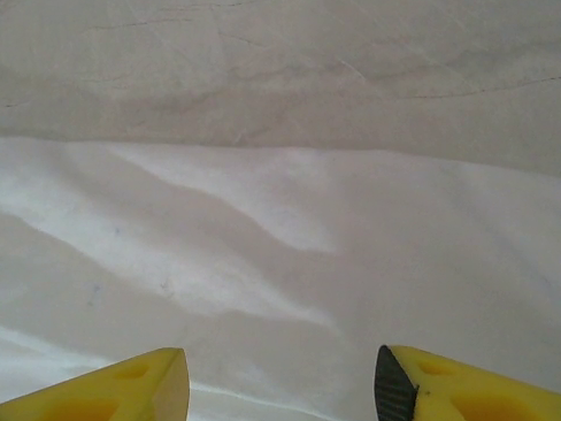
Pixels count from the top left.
Figure out whether the spot at pixel (62, 174) or the spot at pixel (508, 321) is nearer the camera.
the spot at pixel (508, 321)
Which is closer to where the photo was taken from, the spot at pixel (225, 132) or the spot at pixel (508, 115)?
the spot at pixel (508, 115)
From where this photo was taken, how far away is the spot at pixel (69, 350)?
roughly 8.2in
Identify the one closer to the camera: the spot at pixel (550, 67) or the spot at pixel (346, 41).
the spot at pixel (550, 67)
